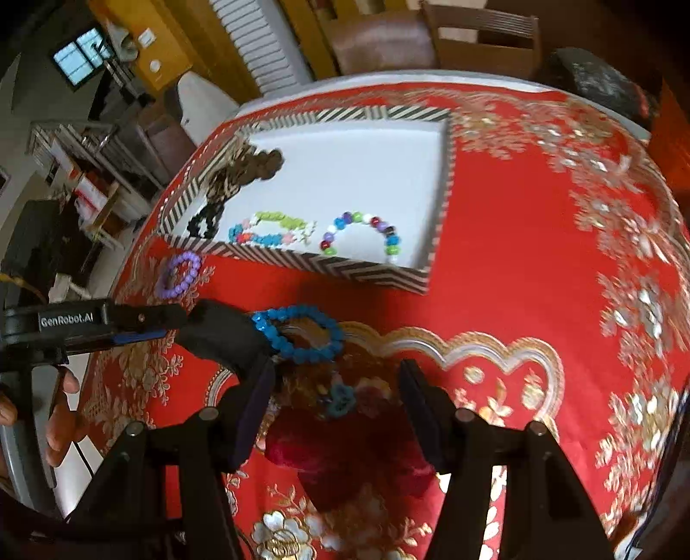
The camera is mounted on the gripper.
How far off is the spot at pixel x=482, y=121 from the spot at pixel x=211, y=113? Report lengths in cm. Roughly 89.2cm.
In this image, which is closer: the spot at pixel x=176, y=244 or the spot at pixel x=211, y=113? Should be the spot at pixel x=176, y=244.
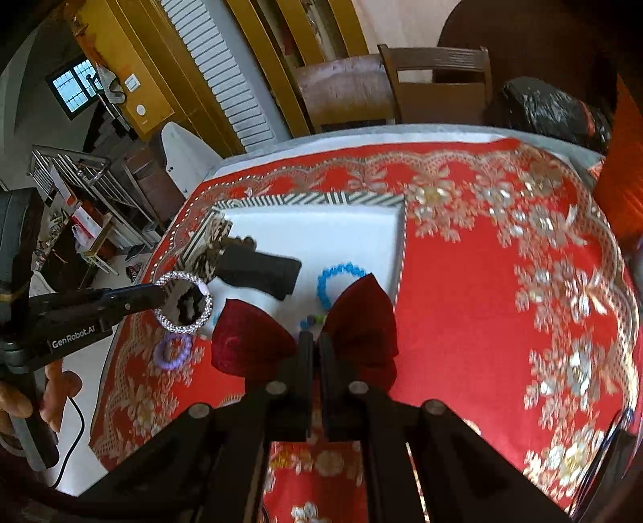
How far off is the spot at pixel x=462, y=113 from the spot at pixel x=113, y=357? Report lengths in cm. Roughly 119.4cm.
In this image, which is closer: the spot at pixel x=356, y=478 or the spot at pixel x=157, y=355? Should be the spot at pixel x=356, y=478.
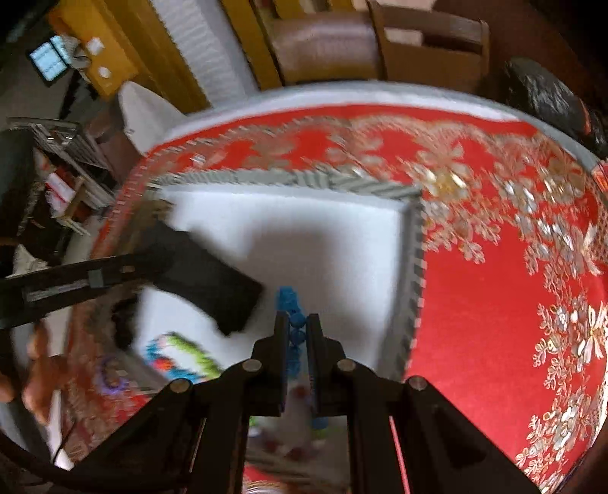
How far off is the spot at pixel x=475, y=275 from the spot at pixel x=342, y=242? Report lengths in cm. Roughly 12.2cm.
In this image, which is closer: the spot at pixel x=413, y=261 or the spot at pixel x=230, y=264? Should be the spot at pixel x=413, y=261.
